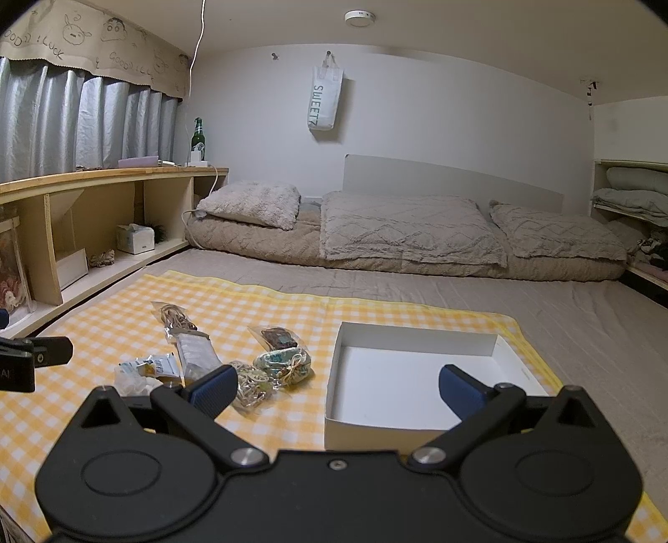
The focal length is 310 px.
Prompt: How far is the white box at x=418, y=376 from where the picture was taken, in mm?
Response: 499mm

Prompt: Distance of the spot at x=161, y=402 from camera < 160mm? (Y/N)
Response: Y

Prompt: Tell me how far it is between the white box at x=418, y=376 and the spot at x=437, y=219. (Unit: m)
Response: 0.809m

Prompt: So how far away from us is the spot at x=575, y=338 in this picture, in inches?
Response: 24.8in

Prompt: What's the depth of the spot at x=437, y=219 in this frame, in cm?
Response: 114.8cm

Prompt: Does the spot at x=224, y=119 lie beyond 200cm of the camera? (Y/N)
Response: N

